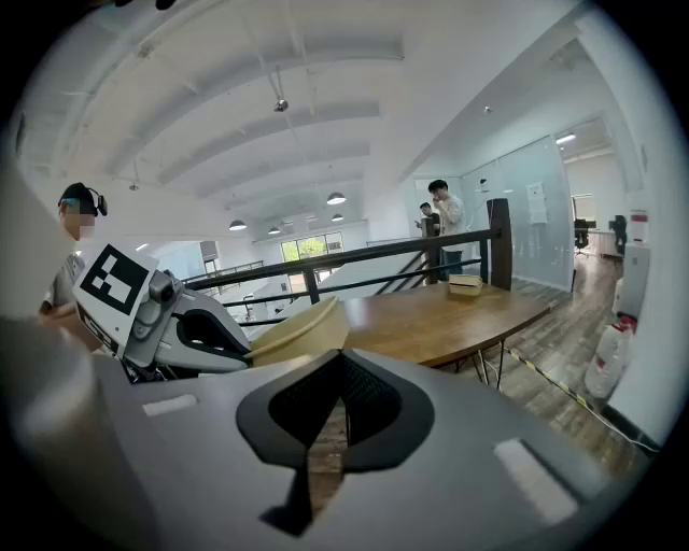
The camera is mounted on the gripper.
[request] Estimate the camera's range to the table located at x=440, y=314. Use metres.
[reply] 0.59m
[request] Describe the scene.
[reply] A fisheye view shows a bright indoor space with a curved white ceiling, hanging lamps and a dark railing. A gripper with black fingers fills the foreground, and another device with a black-and-white marker is on the left near a wooden table. A person in a cap stands at the left, and two more people stand in the background beyond the table.
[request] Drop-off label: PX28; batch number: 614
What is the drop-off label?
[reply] The drop-off label is PX28.
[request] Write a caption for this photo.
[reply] A gripper's fisheye view of a wooden table in a bright, open workspace.
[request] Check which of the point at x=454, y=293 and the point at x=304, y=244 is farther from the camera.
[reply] the point at x=304, y=244
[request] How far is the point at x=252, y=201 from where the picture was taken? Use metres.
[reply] 5.15m
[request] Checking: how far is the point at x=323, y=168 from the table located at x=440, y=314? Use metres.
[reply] 5.01m
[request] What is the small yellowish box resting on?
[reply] The wooden table.
